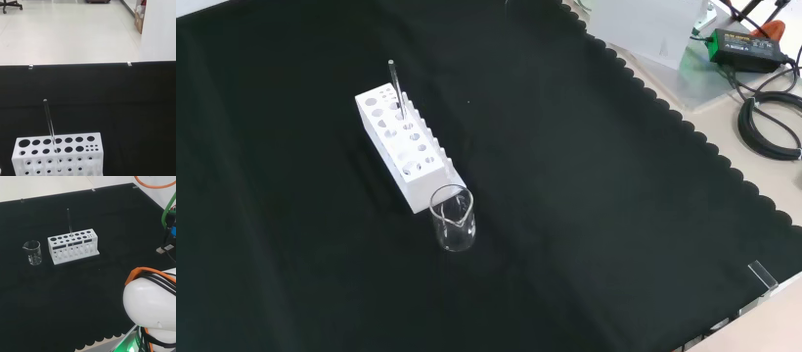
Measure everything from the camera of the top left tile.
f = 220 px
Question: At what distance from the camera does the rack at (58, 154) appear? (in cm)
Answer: 56.5 centimetres

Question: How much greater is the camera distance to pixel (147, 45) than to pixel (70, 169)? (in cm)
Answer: 121.2 centimetres

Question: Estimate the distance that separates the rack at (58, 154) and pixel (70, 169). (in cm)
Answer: 8.6 centimetres

